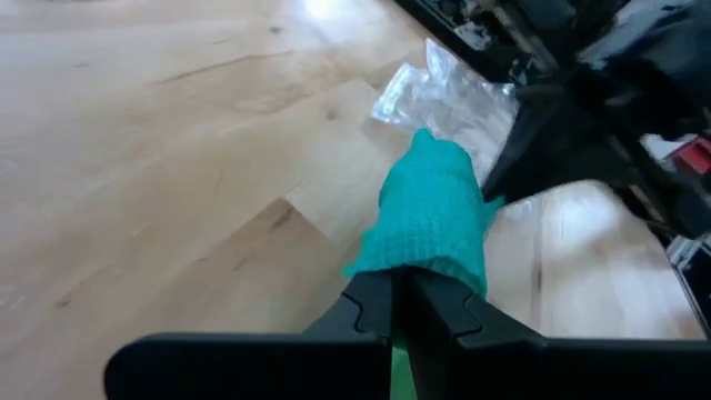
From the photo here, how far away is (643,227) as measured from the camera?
1.768 ft

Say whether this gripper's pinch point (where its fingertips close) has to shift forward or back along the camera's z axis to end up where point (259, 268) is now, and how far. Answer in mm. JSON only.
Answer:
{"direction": "forward", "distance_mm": 43}

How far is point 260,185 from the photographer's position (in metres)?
0.183

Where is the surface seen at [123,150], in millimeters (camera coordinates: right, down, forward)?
(-100, -23, 153)

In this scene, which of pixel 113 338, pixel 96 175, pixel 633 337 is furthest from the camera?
pixel 633 337

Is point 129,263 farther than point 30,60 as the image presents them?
No

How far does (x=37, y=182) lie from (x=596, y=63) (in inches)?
10.04

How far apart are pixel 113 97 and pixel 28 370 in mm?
121

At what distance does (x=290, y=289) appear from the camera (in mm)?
154

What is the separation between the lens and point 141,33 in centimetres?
20.5

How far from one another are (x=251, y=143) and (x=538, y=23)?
16.2 cm

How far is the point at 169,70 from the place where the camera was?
0.199 meters

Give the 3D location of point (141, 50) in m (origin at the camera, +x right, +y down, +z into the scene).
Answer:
(-0.119, -0.084, 0.197)

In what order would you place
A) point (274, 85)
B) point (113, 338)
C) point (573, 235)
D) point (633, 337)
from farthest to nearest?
point (573, 235), point (633, 337), point (274, 85), point (113, 338)

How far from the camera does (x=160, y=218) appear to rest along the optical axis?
143 mm

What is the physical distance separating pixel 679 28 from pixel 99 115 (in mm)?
280

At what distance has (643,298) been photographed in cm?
36.6

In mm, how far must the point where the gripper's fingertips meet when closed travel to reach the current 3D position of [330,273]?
67

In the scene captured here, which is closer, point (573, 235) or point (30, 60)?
point (30, 60)

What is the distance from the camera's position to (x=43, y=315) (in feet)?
0.345

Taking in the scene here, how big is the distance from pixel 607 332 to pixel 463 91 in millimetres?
311

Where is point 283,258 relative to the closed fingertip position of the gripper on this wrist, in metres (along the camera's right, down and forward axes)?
(-0.043, 0.006, 0.053)

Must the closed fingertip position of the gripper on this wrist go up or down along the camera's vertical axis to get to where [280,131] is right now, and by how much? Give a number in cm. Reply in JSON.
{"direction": "up", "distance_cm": 6.2}

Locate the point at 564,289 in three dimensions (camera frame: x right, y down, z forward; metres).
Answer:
(0.166, 0.069, 0.287)

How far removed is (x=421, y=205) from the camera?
10.0 centimetres

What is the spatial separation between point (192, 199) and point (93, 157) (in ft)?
0.133

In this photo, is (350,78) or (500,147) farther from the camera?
(500,147)
